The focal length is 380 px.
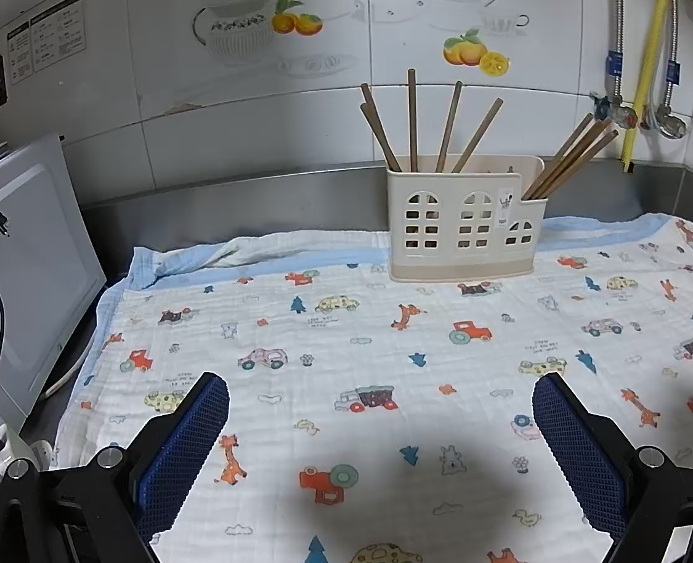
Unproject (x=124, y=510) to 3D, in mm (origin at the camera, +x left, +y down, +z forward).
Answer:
(44, 44, 54)

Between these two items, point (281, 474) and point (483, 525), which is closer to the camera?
point (483, 525)

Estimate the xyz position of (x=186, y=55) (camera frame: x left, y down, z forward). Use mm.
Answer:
(222, -298, 411)

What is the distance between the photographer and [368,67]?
0.445 meters

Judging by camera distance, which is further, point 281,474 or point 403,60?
point 403,60

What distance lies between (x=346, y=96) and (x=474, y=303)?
315 mm

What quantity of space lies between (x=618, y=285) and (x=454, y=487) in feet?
1.193

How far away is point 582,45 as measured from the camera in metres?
0.417

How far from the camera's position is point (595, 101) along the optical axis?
1.537 ft

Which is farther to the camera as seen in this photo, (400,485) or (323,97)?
(323,97)

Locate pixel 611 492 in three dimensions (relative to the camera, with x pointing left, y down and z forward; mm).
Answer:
(-55, 46, 57)

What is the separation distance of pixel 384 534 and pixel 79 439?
11.35 inches

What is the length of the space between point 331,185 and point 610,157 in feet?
1.610

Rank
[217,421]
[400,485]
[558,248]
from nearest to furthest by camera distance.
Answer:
[217,421] < [400,485] < [558,248]

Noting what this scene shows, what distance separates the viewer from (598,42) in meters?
0.410

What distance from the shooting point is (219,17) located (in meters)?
0.387

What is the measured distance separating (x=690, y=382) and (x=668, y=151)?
517 mm

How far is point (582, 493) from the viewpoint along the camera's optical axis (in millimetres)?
69

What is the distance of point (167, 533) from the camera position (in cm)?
22.3

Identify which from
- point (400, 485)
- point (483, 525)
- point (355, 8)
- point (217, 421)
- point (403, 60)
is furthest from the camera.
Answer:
point (403, 60)

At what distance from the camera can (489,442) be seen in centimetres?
27.7

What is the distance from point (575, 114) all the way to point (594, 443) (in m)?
0.599

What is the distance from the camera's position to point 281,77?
17.52 inches
